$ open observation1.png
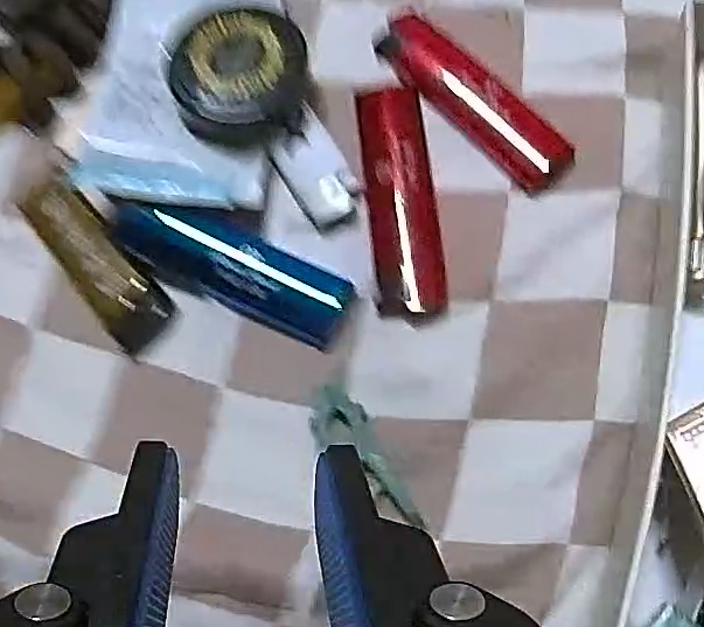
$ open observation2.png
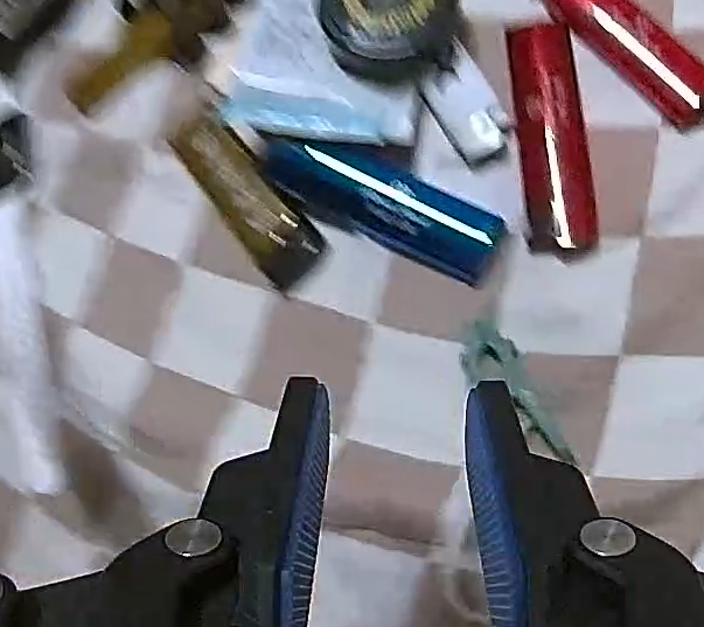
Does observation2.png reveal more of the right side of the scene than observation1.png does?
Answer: No
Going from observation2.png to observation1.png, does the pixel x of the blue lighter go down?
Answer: Yes
